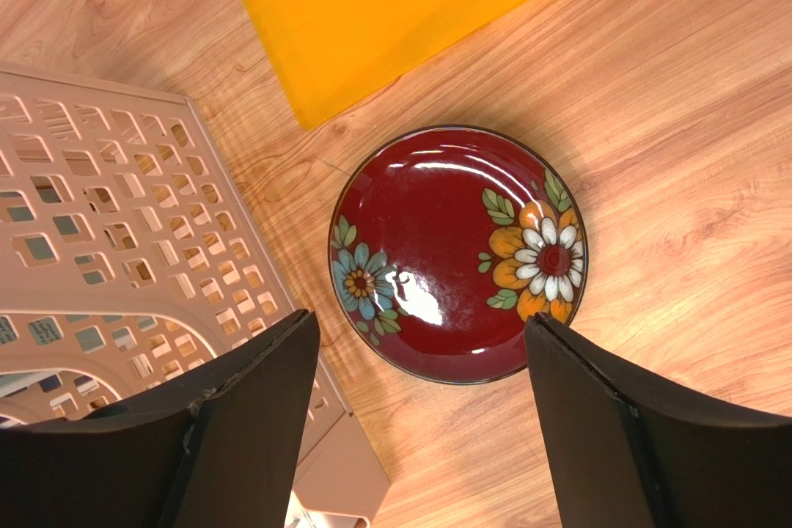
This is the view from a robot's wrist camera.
On the image's horizontal axis, does the dark red floral plate at (x=442, y=243) fall left or right of the pink organiser at (x=69, y=221)? Right
After the gripper moves 4 cm in its pointing direction, are the fingertips short of the point level with the pink organiser at (x=69, y=221)? Reply YES or NO. YES
Would moving the gripper ahead by 9 cm leave its fingertips short of the dark red floral plate at (x=442, y=243)? Reply YES or NO. YES
